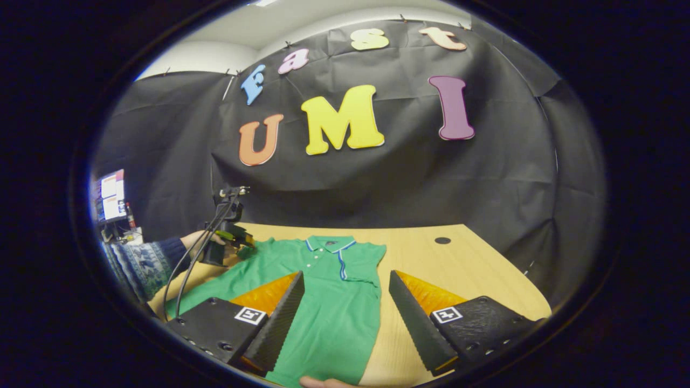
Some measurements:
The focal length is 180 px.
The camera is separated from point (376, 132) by 600 millimeters.
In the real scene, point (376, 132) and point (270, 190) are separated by 579 millimeters, point to point.
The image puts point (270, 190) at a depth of 797 millimeters.
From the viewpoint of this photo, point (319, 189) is 720 millimeters away.
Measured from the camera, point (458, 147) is 503 millimeters away.
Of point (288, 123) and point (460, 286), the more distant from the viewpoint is point (288, 123).
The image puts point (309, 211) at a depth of 767 millimeters.
